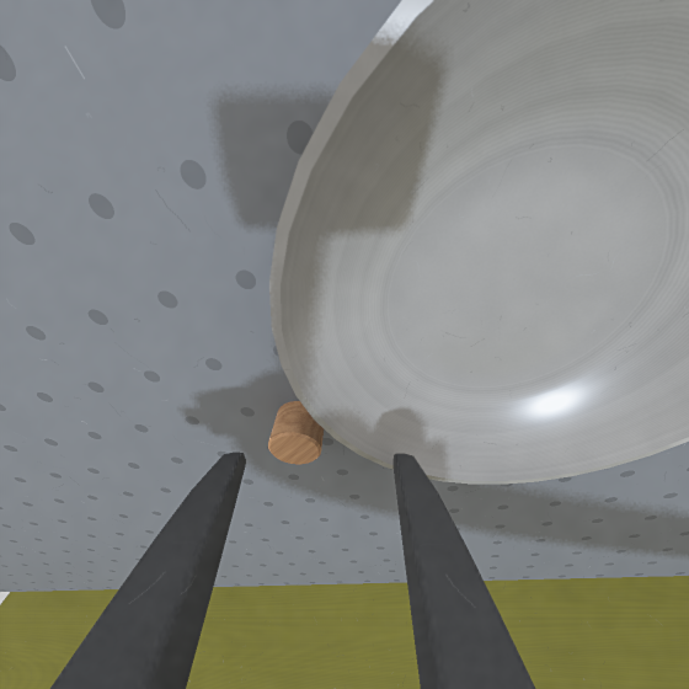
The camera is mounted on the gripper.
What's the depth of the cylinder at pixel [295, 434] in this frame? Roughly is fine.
5 inches

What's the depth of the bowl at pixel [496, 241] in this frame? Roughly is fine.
4 inches

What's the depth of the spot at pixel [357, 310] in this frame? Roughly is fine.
4 inches

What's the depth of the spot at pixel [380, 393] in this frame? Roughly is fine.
5 inches

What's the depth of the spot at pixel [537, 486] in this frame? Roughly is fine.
7 inches

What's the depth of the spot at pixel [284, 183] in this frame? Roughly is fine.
3 inches

